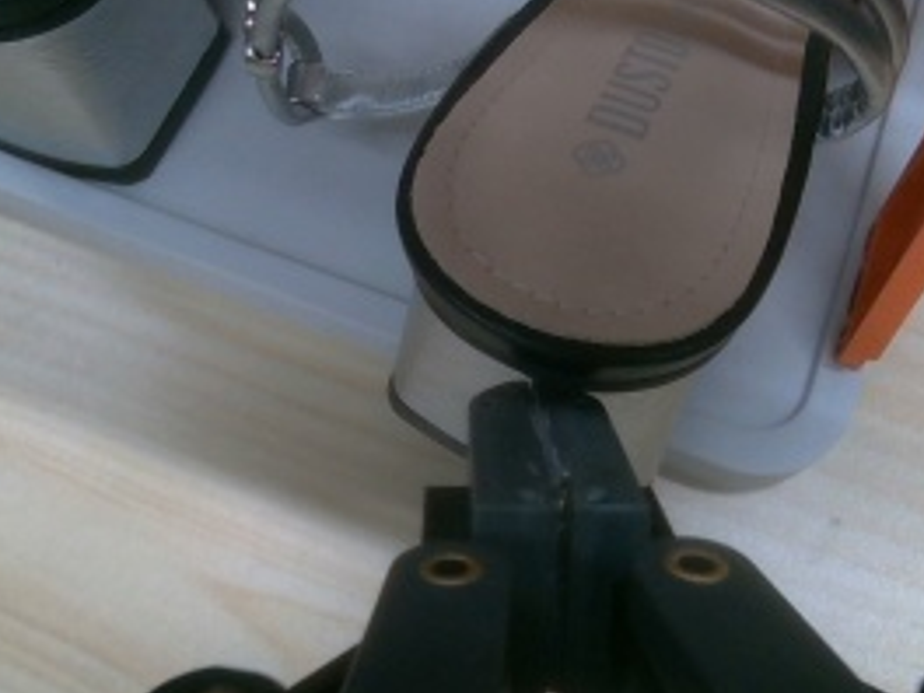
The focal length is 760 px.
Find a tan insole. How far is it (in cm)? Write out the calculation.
Location: (603, 162)
Opposite edges: (467, 91), (773, 222)
Span in the image = sqrt((773 - 467)^2 + (222 - 91)^2) = 333 px
True span ≈ 4.3 cm
Distance = focal length * true span / span in the image = 760 * 4.3 / 333 = 9.8 cm
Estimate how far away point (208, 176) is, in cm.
17.7
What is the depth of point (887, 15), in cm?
11.7
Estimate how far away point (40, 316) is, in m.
0.177
